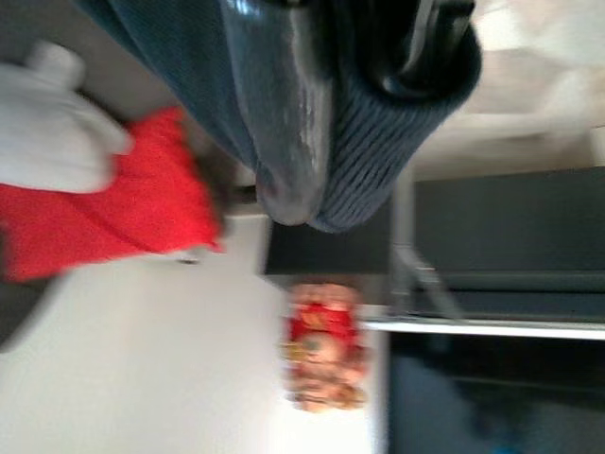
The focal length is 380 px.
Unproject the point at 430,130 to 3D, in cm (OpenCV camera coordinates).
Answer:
(2.6, -2.0, 7.6)

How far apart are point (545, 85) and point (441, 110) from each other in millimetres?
1206

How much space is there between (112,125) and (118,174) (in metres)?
0.102

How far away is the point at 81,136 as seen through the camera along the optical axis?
0.680m

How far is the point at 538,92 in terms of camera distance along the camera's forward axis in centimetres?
104.5

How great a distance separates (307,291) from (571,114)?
3.167 feet

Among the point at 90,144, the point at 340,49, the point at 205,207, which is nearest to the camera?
the point at 340,49

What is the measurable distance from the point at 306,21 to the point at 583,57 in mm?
1194

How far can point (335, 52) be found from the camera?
72 millimetres

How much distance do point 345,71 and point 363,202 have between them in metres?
0.027

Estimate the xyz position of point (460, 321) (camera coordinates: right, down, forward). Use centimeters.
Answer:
(28.5, 16.0, 66.4)

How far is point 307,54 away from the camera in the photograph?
7.0 cm

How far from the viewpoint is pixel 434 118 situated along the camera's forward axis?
0.249ft

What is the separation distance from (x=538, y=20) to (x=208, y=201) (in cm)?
89.1

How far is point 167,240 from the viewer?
83.2 cm

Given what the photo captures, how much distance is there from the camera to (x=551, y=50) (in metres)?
0.933

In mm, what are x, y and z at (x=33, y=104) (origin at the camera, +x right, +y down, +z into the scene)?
(-425, -201, 596)

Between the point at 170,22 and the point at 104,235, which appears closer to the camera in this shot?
the point at 170,22

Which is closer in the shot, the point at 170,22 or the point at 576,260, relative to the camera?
the point at 170,22

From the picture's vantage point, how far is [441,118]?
7.6cm

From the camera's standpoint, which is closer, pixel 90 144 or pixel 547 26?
pixel 90 144

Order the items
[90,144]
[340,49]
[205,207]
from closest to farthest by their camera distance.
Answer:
1. [340,49]
2. [90,144]
3. [205,207]

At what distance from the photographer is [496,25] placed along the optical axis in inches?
35.27
